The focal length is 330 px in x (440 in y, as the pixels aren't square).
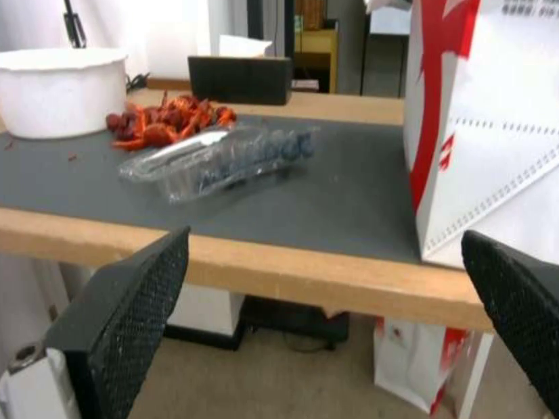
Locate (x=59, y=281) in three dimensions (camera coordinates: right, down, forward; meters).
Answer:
(-0.807, 0.200, 1.240)

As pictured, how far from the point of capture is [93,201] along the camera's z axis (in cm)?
39.5

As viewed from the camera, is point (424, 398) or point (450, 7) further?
point (424, 398)

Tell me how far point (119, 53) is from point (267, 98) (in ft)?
1.02

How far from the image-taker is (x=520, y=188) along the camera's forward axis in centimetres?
25.3

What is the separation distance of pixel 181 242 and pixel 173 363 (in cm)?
127.9

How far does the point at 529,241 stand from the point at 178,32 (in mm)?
878

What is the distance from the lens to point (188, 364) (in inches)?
49.39

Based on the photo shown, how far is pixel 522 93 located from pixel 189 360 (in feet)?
4.15

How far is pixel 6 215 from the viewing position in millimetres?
369

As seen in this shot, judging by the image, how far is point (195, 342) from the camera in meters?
1.33

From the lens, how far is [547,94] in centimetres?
23.0

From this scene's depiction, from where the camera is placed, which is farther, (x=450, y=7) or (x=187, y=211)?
(x=187, y=211)

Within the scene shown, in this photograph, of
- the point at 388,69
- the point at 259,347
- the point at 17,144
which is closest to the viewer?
the point at 17,144

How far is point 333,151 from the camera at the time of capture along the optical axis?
531mm

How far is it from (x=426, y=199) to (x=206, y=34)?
776mm

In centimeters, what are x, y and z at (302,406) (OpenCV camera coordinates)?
(8.0, 51.1, 111.5)

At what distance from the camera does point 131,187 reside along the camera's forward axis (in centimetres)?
42.2

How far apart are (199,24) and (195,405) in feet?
2.98

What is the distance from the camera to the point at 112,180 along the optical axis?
1.441 feet

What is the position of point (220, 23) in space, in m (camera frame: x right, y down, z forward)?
(-0.168, -0.400, 0.970)

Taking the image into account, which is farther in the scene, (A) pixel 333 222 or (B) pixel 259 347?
(B) pixel 259 347

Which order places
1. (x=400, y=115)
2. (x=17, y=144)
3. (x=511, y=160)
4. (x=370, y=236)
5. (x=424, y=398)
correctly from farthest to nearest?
(x=424, y=398) > (x=400, y=115) > (x=17, y=144) > (x=370, y=236) > (x=511, y=160)
